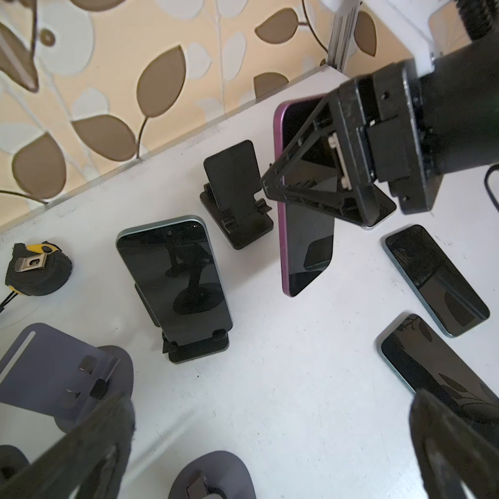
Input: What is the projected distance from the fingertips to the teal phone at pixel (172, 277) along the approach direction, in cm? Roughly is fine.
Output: 15 cm.
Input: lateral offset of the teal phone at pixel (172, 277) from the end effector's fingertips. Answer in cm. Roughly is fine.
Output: Left 9 cm.
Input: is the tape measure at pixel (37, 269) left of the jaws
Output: Yes.
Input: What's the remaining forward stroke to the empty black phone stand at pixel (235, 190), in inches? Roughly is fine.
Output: 12 in.
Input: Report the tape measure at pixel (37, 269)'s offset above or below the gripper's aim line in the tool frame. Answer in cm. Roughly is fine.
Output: Down 9 cm.
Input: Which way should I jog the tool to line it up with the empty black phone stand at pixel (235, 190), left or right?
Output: Left.
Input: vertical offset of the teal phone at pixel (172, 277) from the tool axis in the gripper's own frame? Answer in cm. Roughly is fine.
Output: Down 5 cm.
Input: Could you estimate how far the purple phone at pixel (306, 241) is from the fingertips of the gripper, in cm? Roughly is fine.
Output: 15 cm.
